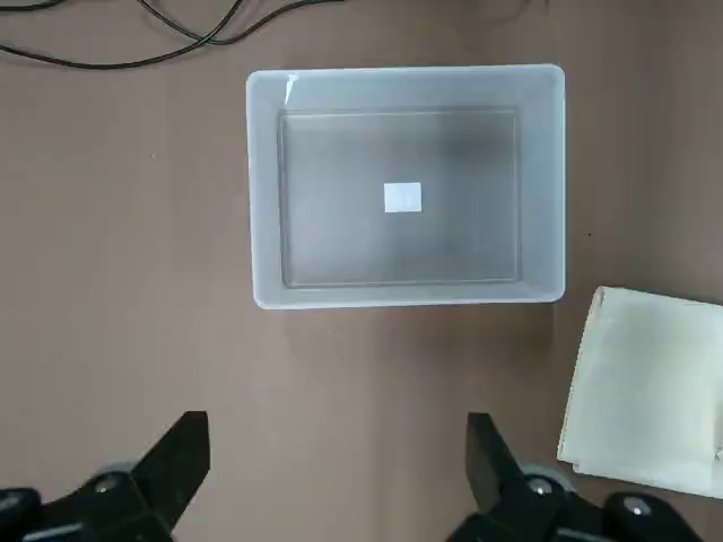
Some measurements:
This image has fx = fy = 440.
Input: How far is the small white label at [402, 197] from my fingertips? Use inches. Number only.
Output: 16.7
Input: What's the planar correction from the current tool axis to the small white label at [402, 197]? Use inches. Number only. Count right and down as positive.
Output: [2.0, -3.9]
